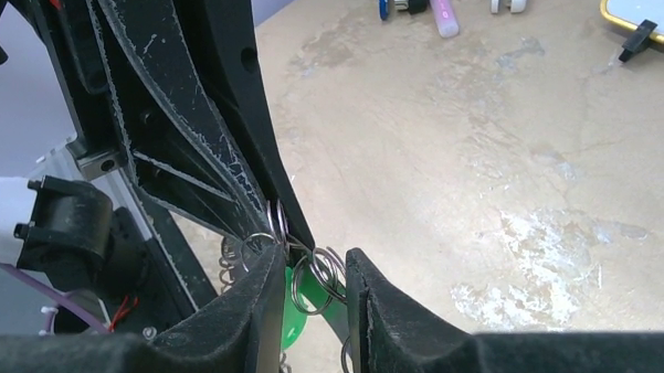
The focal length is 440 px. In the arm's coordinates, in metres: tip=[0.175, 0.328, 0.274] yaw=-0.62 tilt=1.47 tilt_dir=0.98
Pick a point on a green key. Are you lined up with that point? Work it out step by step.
Green key: pixel (292, 322)
Spot straight below the gripper: (325, 274)
Error right in the image ≈ -0.017 m
Error up in the image ≈ -0.013 m
Image right, in the arm's axes = (cos(yaw), sin(yaw)) = (cos(-0.62), sin(-0.62)) = (0.814, -0.581)
Image up, in the arm's axes = (-sin(yaw), cos(yaw)) = (0.581, 0.814)
Move = error right × image right + error up × image up = -0.017 × (0.814, -0.581) + (-0.013) × (0.581, 0.814) = (-0.021, -0.001) m
Goal = tip + move = (0.175, 0.328) + (-0.021, -0.001) = (0.154, 0.327) m
Length of the move = √((-0.021)² + (-0.001)²) = 0.021 m
Lined up (within 0.02 m)? 0.021 ≥ 0.02, so no
